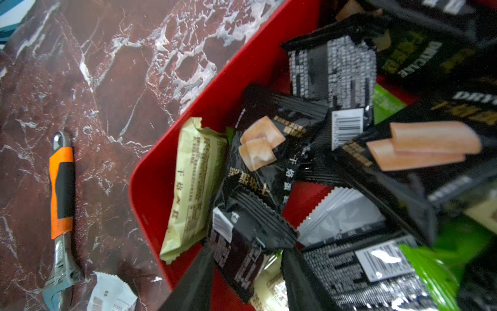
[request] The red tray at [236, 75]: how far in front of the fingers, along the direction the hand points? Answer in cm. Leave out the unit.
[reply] 4
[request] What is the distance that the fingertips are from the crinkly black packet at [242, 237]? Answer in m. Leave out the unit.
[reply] 0.01
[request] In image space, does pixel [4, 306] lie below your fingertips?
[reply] yes
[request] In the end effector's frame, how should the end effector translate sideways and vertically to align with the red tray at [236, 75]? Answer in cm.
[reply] left 1, up 8
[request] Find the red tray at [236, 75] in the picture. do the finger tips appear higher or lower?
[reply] lower
